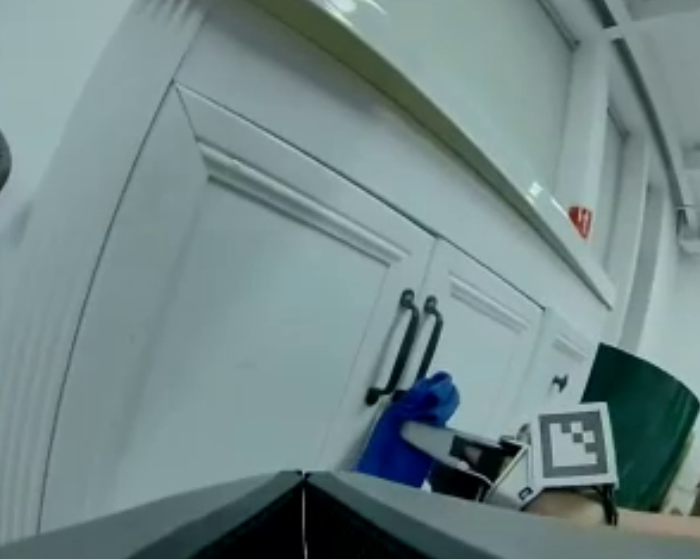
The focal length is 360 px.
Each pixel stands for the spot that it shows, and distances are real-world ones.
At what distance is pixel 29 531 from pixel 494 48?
1937 mm

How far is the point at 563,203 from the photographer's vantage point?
1.674 meters

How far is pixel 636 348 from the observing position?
243.3cm

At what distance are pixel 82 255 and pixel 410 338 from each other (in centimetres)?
30.6

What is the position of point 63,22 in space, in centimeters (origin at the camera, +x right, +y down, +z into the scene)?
(-56.6, -54.0, 50.8)

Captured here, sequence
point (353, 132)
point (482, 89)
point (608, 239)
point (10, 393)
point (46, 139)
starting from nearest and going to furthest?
point (10, 393), point (353, 132), point (46, 139), point (482, 89), point (608, 239)

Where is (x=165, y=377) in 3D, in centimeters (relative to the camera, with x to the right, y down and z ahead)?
(-13.6, 7.3, 24.0)

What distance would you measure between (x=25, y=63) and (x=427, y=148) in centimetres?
77.7

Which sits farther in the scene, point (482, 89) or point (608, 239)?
point (608, 239)

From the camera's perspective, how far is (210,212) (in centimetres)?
24.8

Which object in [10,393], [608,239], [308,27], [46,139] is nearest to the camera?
[10,393]

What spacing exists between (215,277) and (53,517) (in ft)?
0.767

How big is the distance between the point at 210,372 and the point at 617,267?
8.759 feet

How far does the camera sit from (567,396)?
2.265ft

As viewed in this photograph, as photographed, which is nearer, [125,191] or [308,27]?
[125,191]

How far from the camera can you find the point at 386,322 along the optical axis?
0.361 meters

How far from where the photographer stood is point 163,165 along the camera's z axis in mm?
220

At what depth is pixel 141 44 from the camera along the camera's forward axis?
198 mm

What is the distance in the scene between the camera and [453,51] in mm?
1261

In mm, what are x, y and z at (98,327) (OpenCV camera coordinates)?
(-168, 32, 206)

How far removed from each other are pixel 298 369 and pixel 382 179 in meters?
0.191

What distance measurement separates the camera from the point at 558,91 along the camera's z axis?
5.711 ft

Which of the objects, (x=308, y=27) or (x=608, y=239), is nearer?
(x=308, y=27)
